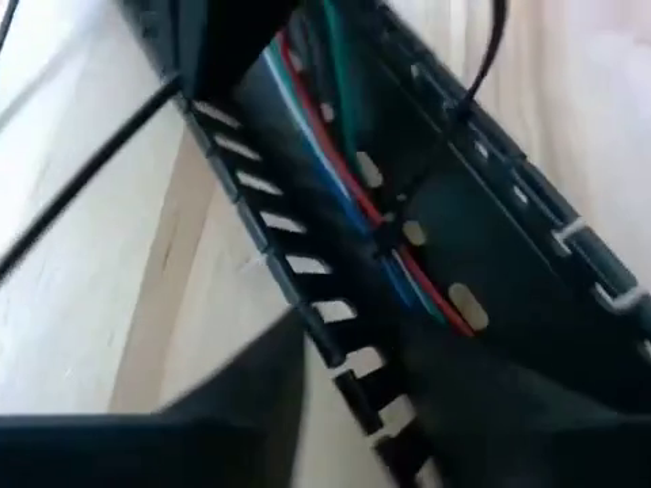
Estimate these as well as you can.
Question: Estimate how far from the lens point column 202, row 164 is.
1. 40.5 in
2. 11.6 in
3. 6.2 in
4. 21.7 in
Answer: 3

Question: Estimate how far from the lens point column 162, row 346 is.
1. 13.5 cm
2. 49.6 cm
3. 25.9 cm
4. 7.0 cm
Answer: 1

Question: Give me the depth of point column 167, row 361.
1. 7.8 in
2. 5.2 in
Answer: 2

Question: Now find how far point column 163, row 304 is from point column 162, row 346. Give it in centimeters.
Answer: 1.3 cm.

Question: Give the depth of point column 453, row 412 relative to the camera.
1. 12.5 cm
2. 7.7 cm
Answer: 2

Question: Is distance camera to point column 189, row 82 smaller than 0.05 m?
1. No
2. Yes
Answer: 1

